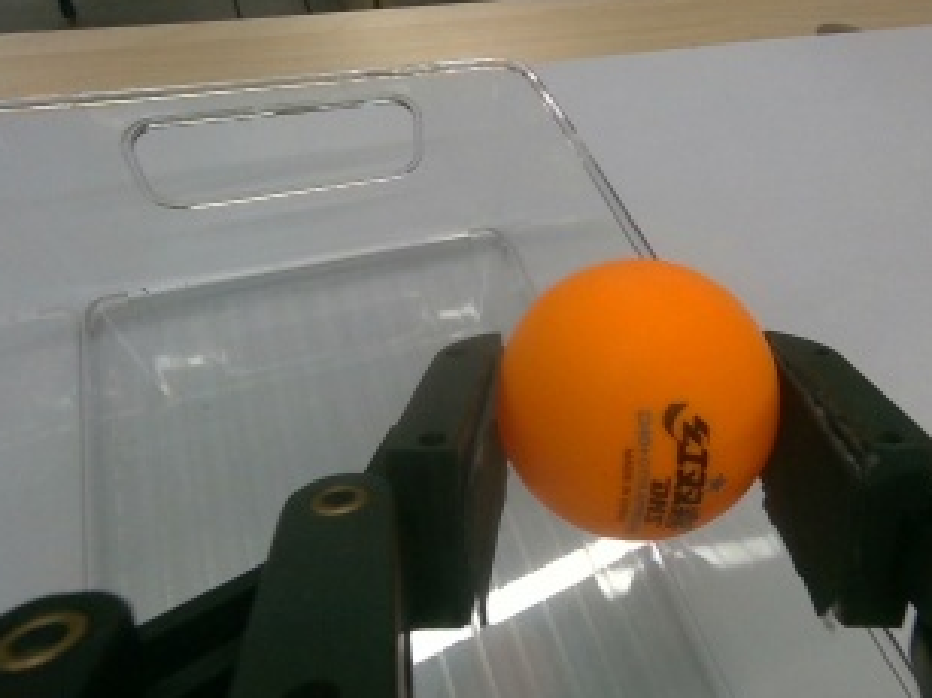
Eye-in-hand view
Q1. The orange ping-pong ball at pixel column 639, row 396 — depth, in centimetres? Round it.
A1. I'd estimate 7 cm.

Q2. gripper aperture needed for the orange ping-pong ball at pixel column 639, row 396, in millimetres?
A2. Something like 34 mm.

